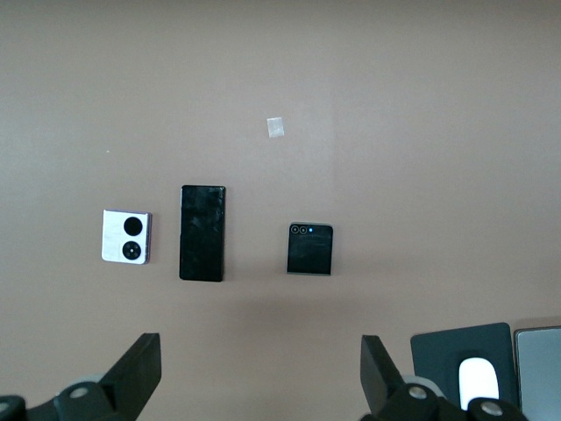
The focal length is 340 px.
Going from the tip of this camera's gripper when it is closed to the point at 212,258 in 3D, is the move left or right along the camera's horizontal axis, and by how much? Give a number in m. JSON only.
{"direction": "left", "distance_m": 0.105}

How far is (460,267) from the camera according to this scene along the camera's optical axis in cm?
54.6

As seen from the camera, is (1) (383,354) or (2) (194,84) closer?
(1) (383,354)

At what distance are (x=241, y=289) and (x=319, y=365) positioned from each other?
183 millimetres

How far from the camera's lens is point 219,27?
53.1cm

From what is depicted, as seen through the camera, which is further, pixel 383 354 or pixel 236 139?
pixel 236 139

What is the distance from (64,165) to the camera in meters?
0.562

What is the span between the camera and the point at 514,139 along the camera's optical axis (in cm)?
52.6

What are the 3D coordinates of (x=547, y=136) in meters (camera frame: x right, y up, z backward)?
(0.410, 0.121, -0.523)

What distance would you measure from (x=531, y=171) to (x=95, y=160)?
703 millimetres

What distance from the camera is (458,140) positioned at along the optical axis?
1.738 ft

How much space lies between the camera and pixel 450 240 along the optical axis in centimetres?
54.3

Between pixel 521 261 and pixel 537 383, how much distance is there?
0.200m

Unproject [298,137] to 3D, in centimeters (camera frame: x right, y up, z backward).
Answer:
(2.4, 12.3, -54.1)

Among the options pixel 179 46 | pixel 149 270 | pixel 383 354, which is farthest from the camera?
pixel 149 270

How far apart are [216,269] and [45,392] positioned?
38.5cm

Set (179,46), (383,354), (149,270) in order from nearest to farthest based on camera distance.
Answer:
1. (383,354)
2. (179,46)
3. (149,270)

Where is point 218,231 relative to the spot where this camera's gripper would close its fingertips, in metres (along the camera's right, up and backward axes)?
(-0.094, 0.034, -0.387)

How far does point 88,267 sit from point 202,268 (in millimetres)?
201

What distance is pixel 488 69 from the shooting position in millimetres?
518

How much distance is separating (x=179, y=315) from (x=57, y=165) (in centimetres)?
32.3

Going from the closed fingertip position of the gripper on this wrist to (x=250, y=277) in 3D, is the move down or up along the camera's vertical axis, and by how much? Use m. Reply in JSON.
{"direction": "down", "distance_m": 0.043}

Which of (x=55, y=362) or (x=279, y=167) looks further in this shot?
(x=55, y=362)

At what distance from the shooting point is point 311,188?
54.7 centimetres

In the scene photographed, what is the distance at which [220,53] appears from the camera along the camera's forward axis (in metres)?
0.534

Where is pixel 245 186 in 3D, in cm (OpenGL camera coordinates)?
(-6.1, 4.5, -55.3)

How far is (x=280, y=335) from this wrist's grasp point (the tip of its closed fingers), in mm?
428
